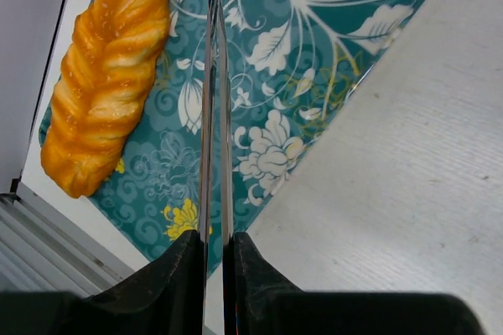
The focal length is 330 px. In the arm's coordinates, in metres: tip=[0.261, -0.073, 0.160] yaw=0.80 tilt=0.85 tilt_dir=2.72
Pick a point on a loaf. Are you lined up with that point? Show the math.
Loaf: at (120, 35)
Going straight down, the gripper lands at: (286, 205)
Gap right in the picture: about -0.142 m
Gap up in the picture: about 0.151 m
Picture right, in the arm's axes = (cos(yaw), sin(yaw)) = (cos(0.80), sin(0.80)) = (0.697, 0.717)
Picture up, in the arm's axes = (-sin(yaw), cos(yaw)) = (-0.717, 0.697)
Move = gap right * picture right + gap up * picture up = -0.142 * (0.697, 0.717) + 0.151 * (-0.717, 0.697) = (-0.207, 0.003) m
Goal = tip + move = (0.261, -0.073) + (-0.207, 0.003) = (0.054, -0.070) m
Length of the move = sqrt((-0.207)^2 + 0.003^2) = 0.207 m
Lined up (within 0.02 m)? 0.207 >= 0.02, so no
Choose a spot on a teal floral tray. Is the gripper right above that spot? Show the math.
Teal floral tray: at (300, 52)
Going straight down, the gripper lands at: (286, 205)
Gap right in the picture: about 0.012 m
Gap up in the picture: about 0.126 m
Picture right, in the arm's axes = (cos(yaw), sin(yaw)) = (cos(0.80), sin(0.80)) = (0.697, 0.717)
Picture up, in the arm's axes = (-sin(yaw), cos(yaw)) = (-0.717, 0.697)
Move = gap right * picture right + gap up * picture up = 0.012 * (0.697, 0.717) + 0.126 * (-0.717, 0.697) = (-0.082, 0.096) m
Goal = tip + move = (0.261, -0.073) + (-0.082, 0.096) = (0.179, 0.023) m
Length of the move = sqrt((-0.082)^2 + 0.096^2) = 0.126 m
Lined up (within 0.02 m)? 0.126 >= 0.02, so no
